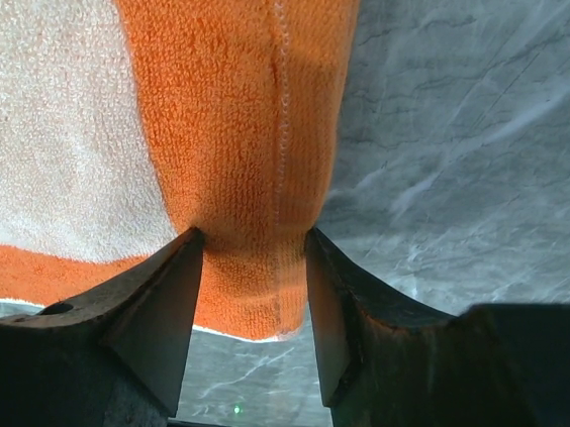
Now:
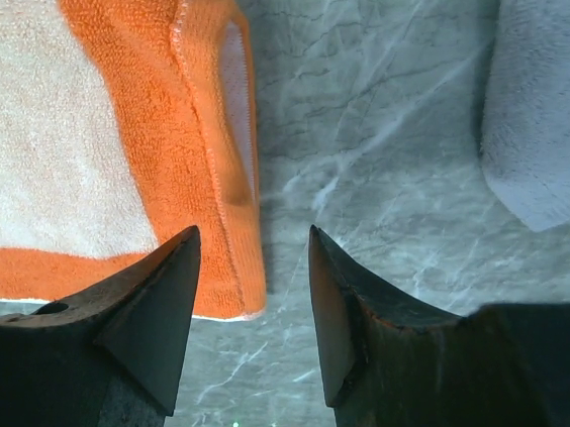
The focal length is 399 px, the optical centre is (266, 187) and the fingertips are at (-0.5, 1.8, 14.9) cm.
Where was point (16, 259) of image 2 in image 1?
out of view
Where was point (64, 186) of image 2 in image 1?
[51, 172]
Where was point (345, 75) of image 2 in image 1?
[497, 27]
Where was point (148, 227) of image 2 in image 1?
[167, 225]
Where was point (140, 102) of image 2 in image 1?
[177, 53]
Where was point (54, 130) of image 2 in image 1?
[35, 92]
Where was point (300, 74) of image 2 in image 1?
[428, 22]
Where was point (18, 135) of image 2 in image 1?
out of view
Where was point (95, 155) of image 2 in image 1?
[98, 134]
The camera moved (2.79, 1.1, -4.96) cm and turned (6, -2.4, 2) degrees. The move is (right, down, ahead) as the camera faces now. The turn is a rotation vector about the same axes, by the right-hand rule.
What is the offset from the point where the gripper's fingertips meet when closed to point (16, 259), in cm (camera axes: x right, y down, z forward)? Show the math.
Match in image 1: out of view, so can't triangulate
Estimated depth ≈ 21.2 cm
Right of the camera ≈ -13.5 cm
Down from the camera ≈ 3.9 cm
Offset = (right, down, depth) - fingertips = (-13.5, 3.9, 21.2) - (-0.5, 1.8, 14.9) = (-13.0, 2.1, 6.3) cm
Would the fingertips close on that exact spot? no
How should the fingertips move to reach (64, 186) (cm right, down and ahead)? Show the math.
Match in image 1: (51, 172)
Lens distortion: small
With the camera's turn undone = (51, 172) rotated by (-6, 2.4, -2) degrees = (72, 221)
Shift in y = 221 - 186 = 35 px
Pixels from centre = 221 - 187 = 34 px
Depth = (focal length × move down - pixels from centre × move ahead) / shift = (399 × 1.1 - 34 × (-4.96)) / 35 = (438.9 - (-168.64)) / 35 = 607.54 / 35 = 17.4 cm
Right of the camera = (x - centre x) × depth / focal length = (64 - 266) × 17.4 / 399 = -8.8 cm
Down from the camera = (y - centre y) × depth / focal length = (186 - 187) × 17.4 / 399 = 0.0 cm
Offset = (right, down, depth) - fingertips = (-8.8, 0.0, 17.4) - (-0.5, 1.8, 14.9) = (-8.3, -1.8, 2.5) cm
Would the fingertips close on that exact spot? no
